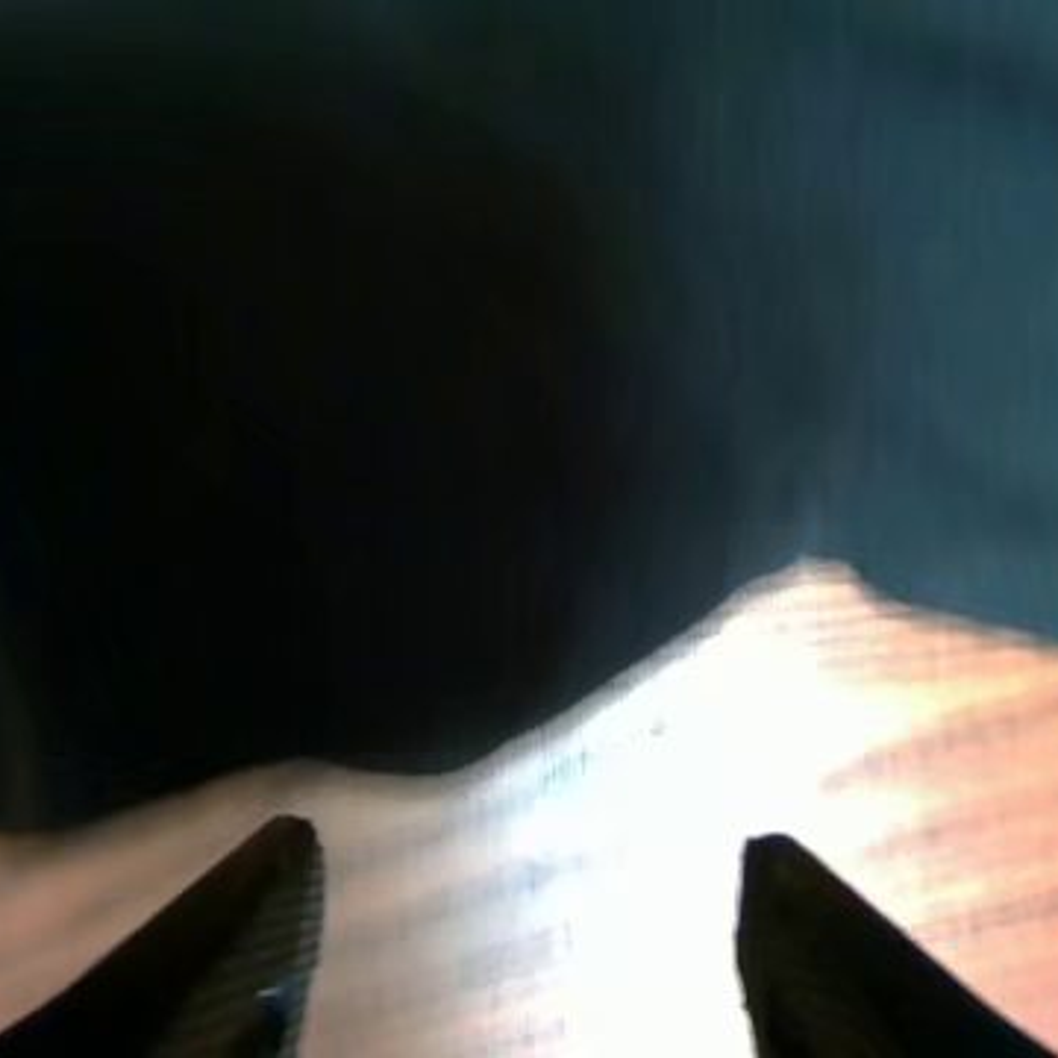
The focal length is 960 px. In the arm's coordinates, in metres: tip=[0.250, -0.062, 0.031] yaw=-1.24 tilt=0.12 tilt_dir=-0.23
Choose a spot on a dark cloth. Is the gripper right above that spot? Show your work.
Dark cloth: pixel (245, 365)
Where the gripper would land: (513, 663)
Offset right in the image ≈ -0.033 m
Offset up in the image ≈ 0.042 m
Image right, in the arm's axes = (cos(yaw), sin(yaw)) = (cos(-1.24), sin(-1.24)) = (0.325, -0.946)
Image up, in the arm's axes = (-sin(yaw), cos(yaw)) = (0.946, 0.325)
Move = offset right × image right + offset up × image up = -0.033 × (0.325, -0.946) + 0.042 × (0.946, 0.325) = (0.029, 0.045) m
Goal = tip + move = (0.250, -0.062) + (0.029, 0.045) = (0.279, -0.017) m
Distance to move = √(0.029² + 0.045²) = 0.054 m
Lined up (within 0.02 m)? 0.054 ≥ 0.02, so no
